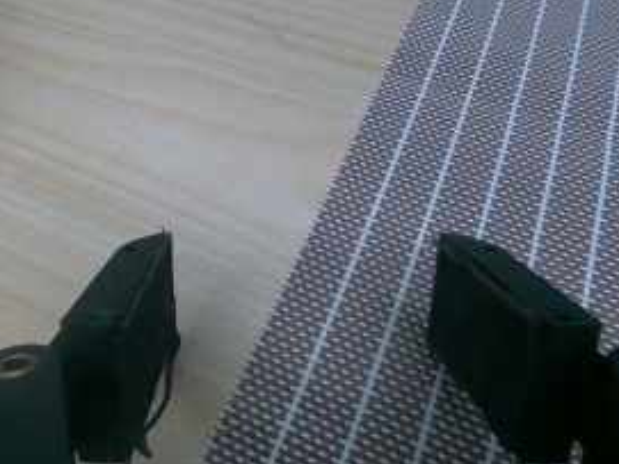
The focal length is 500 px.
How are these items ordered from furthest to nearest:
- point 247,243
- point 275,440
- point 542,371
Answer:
point 247,243
point 275,440
point 542,371

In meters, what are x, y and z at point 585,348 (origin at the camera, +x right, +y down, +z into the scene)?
(0.035, 0.015, 0.066)

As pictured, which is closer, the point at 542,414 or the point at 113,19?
the point at 542,414

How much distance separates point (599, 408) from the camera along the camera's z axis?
65 millimetres

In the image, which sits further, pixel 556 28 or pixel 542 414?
pixel 556 28

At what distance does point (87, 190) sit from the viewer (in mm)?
126

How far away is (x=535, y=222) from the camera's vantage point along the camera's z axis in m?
0.127

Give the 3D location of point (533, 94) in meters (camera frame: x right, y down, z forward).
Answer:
(0.064, -0.040, 0.150)

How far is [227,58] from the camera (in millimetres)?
153

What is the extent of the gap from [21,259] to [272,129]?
0.074 m

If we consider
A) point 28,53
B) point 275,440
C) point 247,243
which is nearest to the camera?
point 275,440

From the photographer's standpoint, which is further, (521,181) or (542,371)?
(521,181)

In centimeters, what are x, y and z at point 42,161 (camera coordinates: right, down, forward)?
(-7.4, -2.0, 13.0)

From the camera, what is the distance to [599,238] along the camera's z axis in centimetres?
12.5

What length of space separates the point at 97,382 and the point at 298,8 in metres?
0.143

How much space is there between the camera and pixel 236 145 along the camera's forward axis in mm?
136

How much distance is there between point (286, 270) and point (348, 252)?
0.015 m

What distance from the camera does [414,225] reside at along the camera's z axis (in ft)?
0.410

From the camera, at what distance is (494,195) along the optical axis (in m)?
0.131

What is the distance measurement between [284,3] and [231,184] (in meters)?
0.076

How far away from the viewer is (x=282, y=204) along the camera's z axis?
0.417ft

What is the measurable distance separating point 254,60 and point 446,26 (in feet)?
0.206

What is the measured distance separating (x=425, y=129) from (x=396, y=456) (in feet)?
0.280
